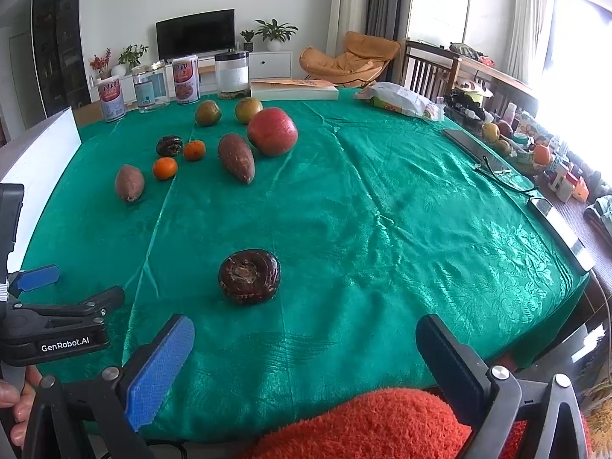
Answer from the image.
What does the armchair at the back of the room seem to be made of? It seems to be made of tan leather or something similar.
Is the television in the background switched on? No, its screen is dark.
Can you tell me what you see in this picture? I see a table with a shiny green cloth, holding fruit, some cans and a jar, with gripper jaws in the foreground and a living room with a TV and a tan armchair behind.
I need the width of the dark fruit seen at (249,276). 4.5 cm
